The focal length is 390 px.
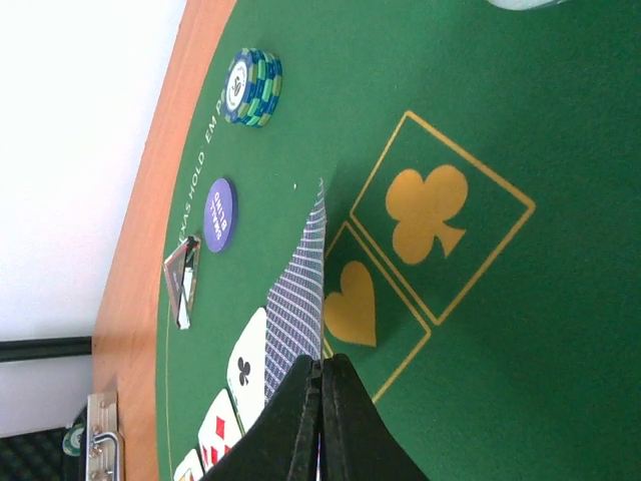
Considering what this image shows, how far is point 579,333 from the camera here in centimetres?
8.3

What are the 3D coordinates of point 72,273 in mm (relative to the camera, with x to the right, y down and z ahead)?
(-398, 55, 624)

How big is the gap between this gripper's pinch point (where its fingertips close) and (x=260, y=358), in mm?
100

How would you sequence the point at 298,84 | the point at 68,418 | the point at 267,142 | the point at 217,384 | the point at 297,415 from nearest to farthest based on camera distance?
the point at 297,415 → the point at 298,84 → the point at 267,142 → the point at 217,384 → the point at 68,418

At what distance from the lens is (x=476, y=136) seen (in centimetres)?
10.7

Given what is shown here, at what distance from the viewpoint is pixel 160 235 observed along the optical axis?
0.382m

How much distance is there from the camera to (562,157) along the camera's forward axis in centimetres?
8.9

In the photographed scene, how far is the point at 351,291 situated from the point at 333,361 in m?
0.058

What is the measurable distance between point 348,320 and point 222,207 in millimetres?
128

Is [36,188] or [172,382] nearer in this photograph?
[172,382]

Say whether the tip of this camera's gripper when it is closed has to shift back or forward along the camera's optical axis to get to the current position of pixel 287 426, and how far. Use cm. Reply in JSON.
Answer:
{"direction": "back", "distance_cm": 3.5}

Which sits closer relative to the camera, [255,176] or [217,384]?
[255,176]

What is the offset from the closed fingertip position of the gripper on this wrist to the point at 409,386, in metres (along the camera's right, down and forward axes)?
(0.026, 0.012, 0.024)

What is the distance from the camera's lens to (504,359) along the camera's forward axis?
0.096 metres

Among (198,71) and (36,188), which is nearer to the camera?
(198,71)

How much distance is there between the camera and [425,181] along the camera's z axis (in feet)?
0.395

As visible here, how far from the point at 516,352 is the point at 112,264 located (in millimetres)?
635

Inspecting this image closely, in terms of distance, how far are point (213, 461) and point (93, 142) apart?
403 mm

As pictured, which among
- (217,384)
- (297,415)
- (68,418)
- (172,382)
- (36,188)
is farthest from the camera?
(68,418)

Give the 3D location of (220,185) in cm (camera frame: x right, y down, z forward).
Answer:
(-6.2, -3.3, 24.6)

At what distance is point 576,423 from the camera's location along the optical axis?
0.271 feet

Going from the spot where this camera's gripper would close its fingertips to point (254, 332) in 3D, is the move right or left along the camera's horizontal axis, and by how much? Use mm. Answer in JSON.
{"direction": "left", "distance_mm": 34}

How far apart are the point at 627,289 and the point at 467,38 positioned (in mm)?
78

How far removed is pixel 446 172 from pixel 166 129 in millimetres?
353

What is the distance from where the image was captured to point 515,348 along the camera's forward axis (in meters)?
0.094

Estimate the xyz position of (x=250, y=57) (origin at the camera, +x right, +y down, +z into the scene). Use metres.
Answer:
(-0.036, -0.093, 0.201)

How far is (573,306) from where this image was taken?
0.278 feet
